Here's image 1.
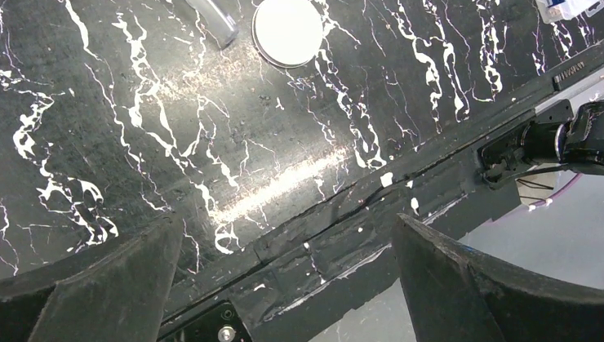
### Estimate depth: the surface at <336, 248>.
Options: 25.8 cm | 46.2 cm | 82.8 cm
46.2 cm

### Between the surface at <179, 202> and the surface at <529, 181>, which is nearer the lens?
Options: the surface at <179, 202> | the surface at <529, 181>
the surface at <179, 202>

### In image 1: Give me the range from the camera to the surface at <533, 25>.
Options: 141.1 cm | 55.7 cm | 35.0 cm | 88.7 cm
55.7 cm

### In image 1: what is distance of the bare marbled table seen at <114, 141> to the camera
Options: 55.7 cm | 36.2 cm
36.2 cm

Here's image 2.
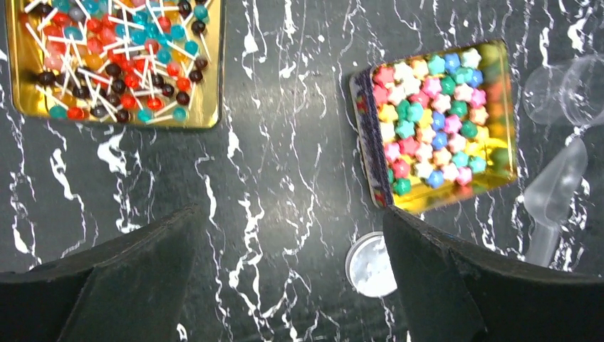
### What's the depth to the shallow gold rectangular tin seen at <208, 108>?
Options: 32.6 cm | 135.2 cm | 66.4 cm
32.6 cm

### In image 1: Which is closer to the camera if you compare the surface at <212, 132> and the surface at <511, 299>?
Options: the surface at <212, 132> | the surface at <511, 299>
the surface at <511, 299>

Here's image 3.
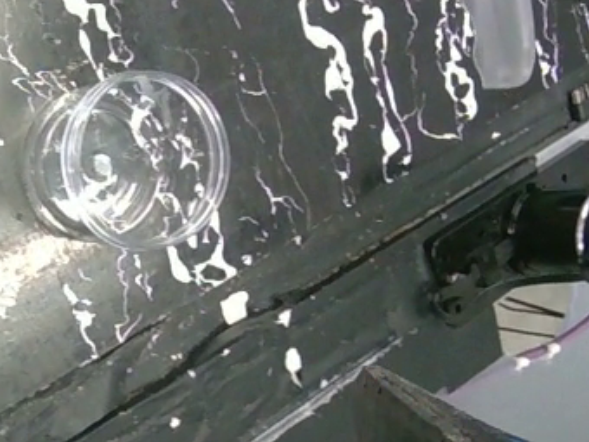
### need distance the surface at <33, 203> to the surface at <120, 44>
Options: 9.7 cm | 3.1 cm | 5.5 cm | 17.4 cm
9.7 cm

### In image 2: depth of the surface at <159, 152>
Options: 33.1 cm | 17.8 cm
33.1 cm

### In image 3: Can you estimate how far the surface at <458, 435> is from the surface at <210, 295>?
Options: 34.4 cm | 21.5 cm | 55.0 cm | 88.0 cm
34.4 cm

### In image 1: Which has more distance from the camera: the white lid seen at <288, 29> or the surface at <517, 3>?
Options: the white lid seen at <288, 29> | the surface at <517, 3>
the surface at <517, 3>

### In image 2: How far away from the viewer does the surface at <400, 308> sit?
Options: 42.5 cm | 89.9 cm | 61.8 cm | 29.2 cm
42.5 cm

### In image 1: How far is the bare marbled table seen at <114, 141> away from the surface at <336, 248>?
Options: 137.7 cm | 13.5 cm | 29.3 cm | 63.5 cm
29.3 cm

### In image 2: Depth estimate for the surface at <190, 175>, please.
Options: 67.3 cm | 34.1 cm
34.1 cm

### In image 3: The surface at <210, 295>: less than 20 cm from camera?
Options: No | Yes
No

